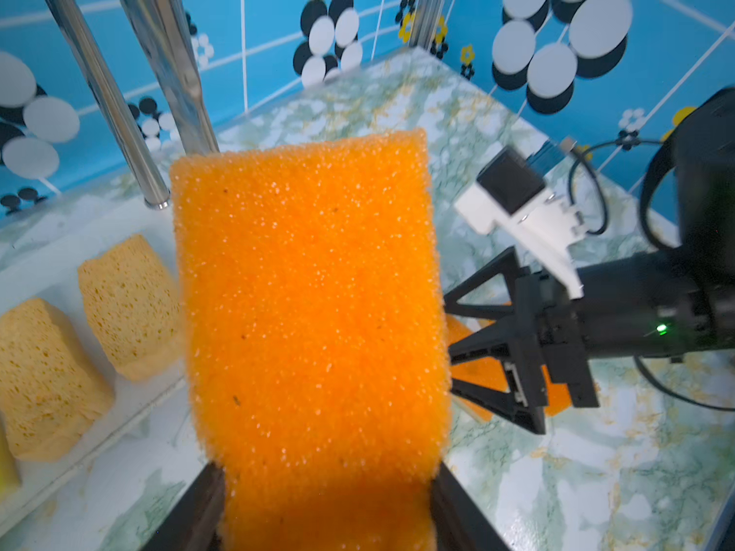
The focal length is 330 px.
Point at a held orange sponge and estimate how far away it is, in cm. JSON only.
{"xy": [307, 305], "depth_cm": 9.0}
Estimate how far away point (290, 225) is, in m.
0.09
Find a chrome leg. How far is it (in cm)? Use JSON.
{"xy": [107, 101], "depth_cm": 26.5}
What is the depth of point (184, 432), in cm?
31.9
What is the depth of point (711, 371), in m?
0.38
